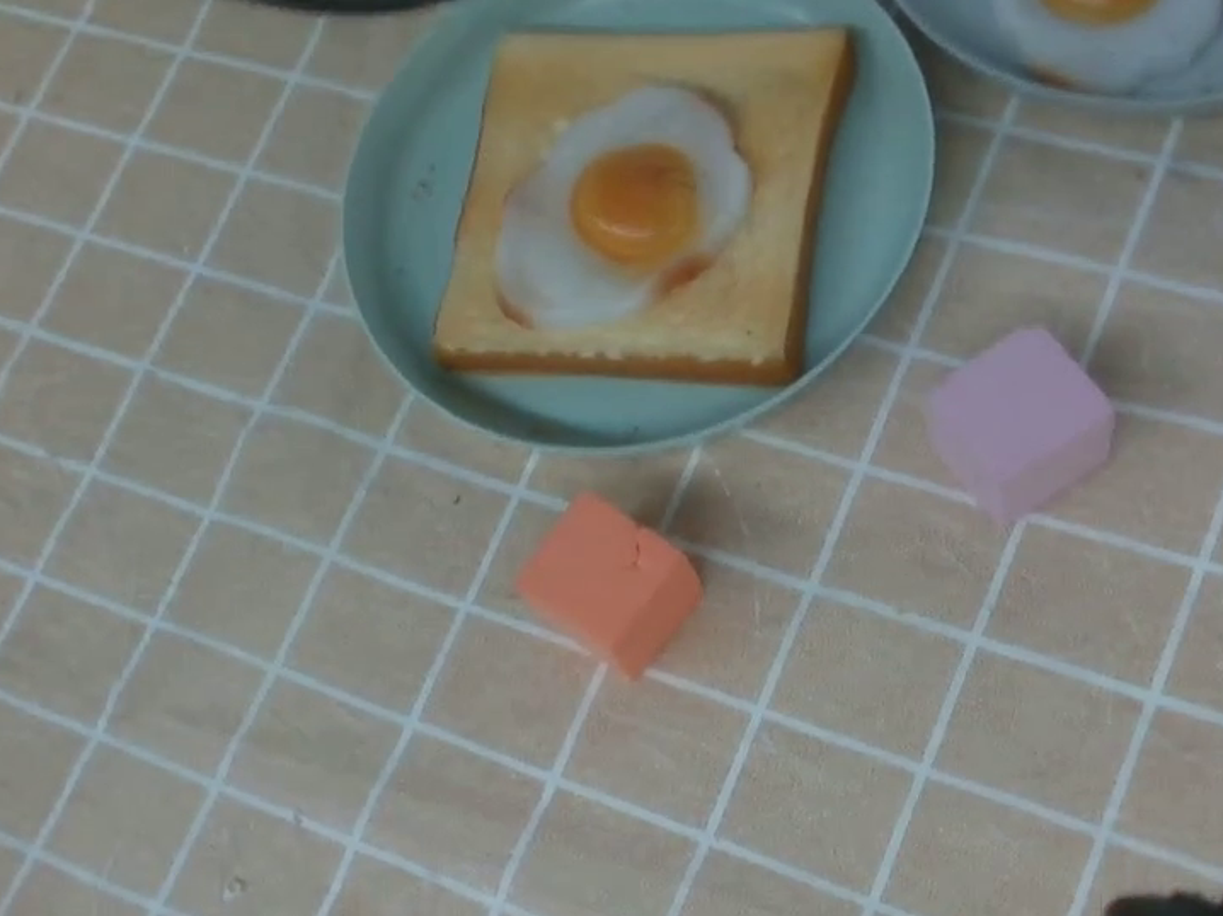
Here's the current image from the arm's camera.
> To put a marker next to the pink cube at pixel 1022,419 on the side nearest the orange cube at pixel 605,581, should it go on the left or right of the pink cube at pixel 1022,419 in the photo?
left
> If a robot sorting these two by position mixed up its rule and ordered them right-to-left instead of left-to-right, which comes first, the pink cube at pixel 1022,419 or the orange cube at pixel 605,581?
the pink cube
